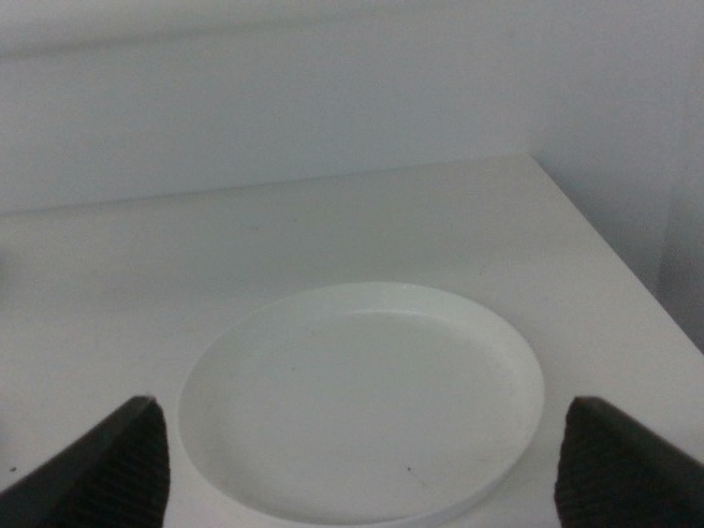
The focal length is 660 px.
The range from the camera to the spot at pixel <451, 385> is 36 cm.
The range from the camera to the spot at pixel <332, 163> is 64 cm.
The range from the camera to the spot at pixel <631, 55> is 61 cm.
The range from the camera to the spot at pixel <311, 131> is 62 cm.
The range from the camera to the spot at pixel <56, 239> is 59 cm.
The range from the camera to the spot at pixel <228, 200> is 63 cm.
